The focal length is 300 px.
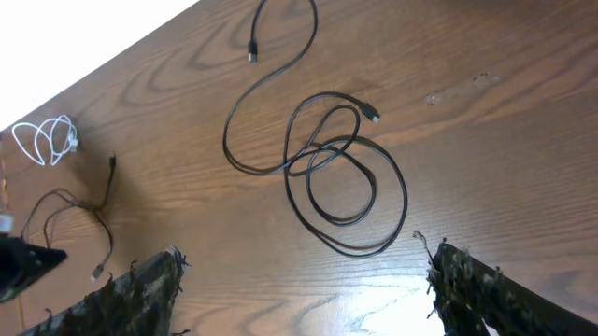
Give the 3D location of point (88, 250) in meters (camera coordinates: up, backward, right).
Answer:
(-0.187, -0.665, -0.460)

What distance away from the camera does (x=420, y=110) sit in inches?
15.01

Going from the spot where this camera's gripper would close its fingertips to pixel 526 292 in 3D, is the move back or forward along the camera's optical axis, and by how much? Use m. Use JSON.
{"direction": "back", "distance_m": 0.031}

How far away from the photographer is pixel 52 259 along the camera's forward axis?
1.750ft

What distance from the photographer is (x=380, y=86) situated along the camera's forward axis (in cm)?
40.2

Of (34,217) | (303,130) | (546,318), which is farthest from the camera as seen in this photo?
(34,217)

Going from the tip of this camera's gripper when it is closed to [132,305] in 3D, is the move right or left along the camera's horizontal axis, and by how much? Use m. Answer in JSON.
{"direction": "left", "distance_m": 0.040}

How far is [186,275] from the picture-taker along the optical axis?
545 millimetres

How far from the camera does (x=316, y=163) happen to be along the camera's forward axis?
44.0 centimetres

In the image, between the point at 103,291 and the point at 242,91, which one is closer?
the point at 103,291

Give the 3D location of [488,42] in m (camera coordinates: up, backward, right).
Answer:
(0.145, -0.351, 0.224)

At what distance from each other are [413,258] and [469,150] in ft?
0.490

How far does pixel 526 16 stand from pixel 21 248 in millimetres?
767

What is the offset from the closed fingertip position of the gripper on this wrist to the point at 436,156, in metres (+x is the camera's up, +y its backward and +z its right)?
(0.047, -0.278, 0.174)

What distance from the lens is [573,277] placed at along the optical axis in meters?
0.318

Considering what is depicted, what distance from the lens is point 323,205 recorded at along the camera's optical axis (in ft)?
1.428

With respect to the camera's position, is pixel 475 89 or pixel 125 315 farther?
pixel 475 89

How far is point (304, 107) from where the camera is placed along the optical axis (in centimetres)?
44.8

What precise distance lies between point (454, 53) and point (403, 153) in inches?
5.29

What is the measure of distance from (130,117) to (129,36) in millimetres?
155

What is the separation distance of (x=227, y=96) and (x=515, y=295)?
494 mm

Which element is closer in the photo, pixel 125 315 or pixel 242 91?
pixel 125 315

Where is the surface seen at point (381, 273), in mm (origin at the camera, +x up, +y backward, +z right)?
(-142, -401, 113)

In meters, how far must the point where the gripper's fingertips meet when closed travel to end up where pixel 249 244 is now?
0.410

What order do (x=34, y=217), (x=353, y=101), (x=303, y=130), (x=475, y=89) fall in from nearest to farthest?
(x=475, y=89) < (x=353, y=101) < (x=303, y=130) < (x=34, y=217)

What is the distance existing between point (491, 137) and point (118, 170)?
657mm

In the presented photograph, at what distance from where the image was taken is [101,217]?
25.41 inches
